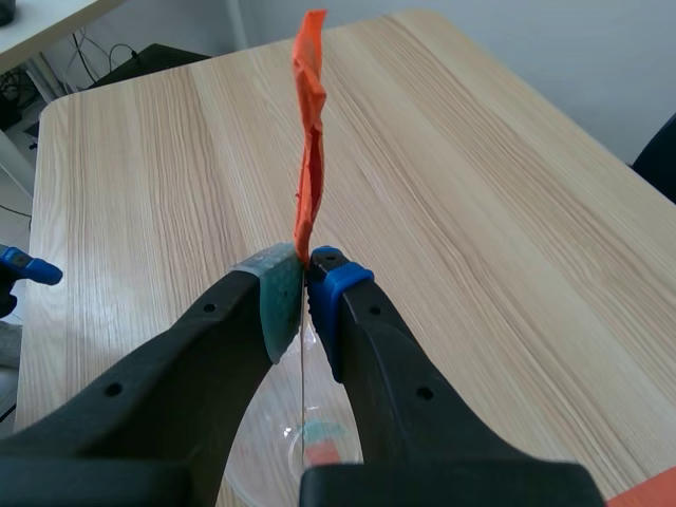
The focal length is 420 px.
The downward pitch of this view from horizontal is 55°.
